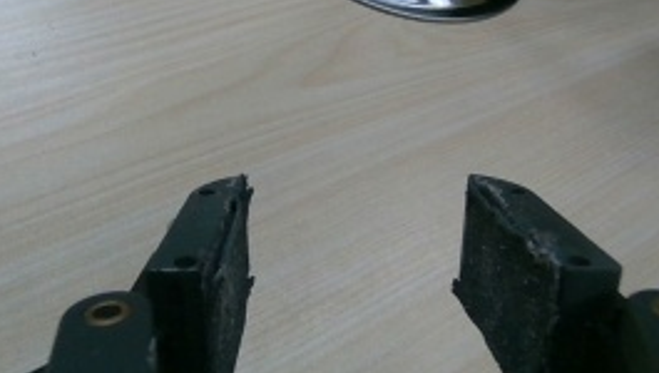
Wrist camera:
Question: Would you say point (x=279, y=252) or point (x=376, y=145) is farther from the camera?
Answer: Point (x=376, y=145)

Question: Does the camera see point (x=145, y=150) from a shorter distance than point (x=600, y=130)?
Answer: Yes

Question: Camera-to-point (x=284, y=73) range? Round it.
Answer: About 0.24 m

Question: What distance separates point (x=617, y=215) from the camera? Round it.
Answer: About 0.23 m

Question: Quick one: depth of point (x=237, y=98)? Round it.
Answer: About 0.23 m

